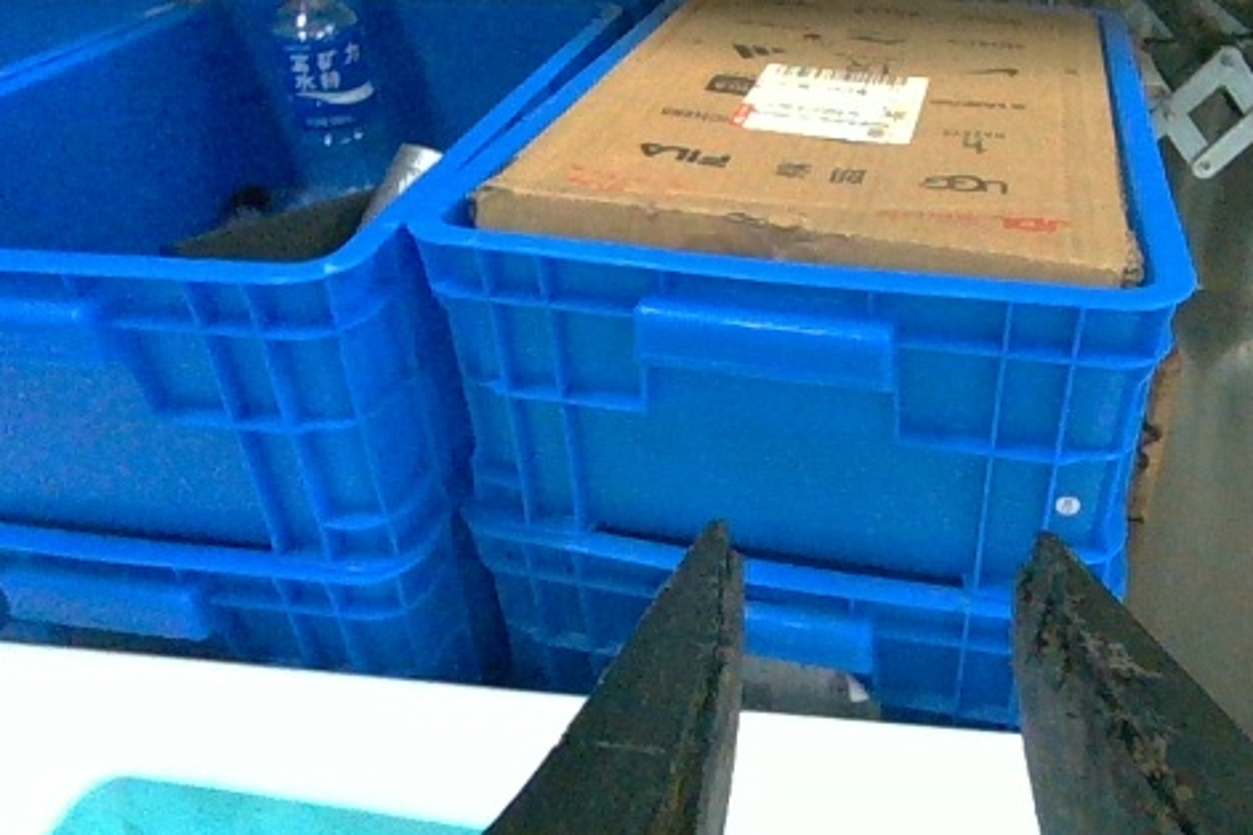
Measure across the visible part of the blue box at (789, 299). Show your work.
Physical size ≈ 29.2 cm
Edge pixels: (436, 295), (1176, 304)
Size in the image = √((1176 − 436)² + (304 − 295)²) = 740 px
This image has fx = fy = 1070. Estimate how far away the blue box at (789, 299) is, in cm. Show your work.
Depth = focal length × physical size / size in the image = 1070 × 29.2 / 740 = 42.2 cm
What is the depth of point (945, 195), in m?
0.493
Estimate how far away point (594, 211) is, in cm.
45.3
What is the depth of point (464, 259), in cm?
43.4
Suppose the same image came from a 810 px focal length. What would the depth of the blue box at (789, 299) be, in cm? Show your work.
Depth = focal length × physical size / size in the image = 810 × 29.2 / 740 = 32.0 cm
